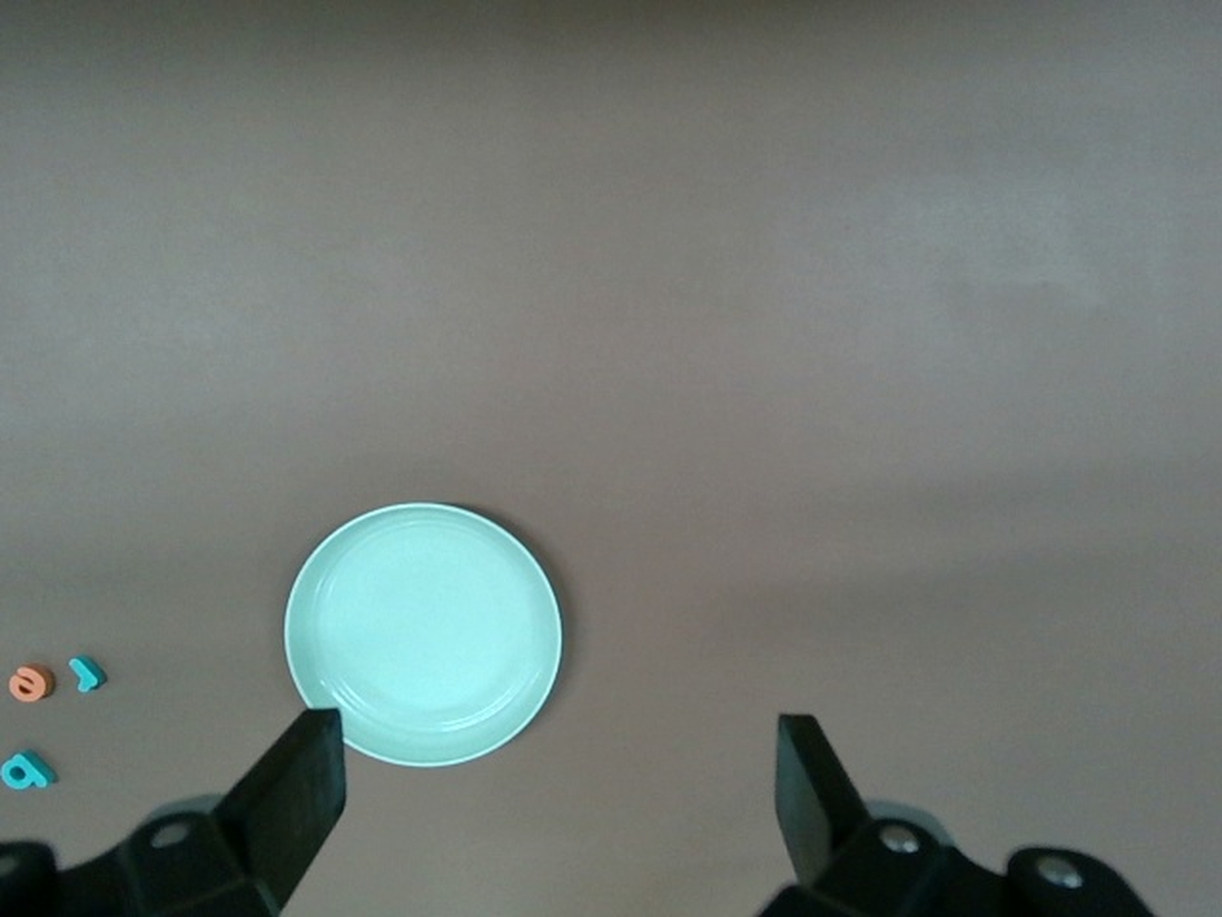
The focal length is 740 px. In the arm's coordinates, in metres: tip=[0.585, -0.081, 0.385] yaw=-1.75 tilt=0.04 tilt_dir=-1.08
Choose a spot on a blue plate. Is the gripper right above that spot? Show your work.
Blue plate: at (422, 621)
Going straight down, the gripper lands at: (581, 493)
Error right in the image ≈ -0.120 m
Error up in the image ≈ -0.095 m
Image right, in the arm's axes = (cos(yaw), sin(yaw)) = (cos(-1.75), sin(-1.75)) = (-0.178, -0.984)
Image up, in the arm's axes = (-sin(yaw), cos(yaw)) = (0.984, -0.178)
Move = error right × image right + error up × image up = -0.120 × (-0.178, -0.984) + (-0.095) × (0.984, -0.178) = (-0.072, 0.135) m
Target = tip + move = (0.585, -0.081) + (-0.072, 0.135) = (0.513, 0.054) m
Distance to move = √((-0.072)² + 0.135²) = 0.153 m
Lined up (within 0.02 m)? 0.153 ≥ 0.02, so no
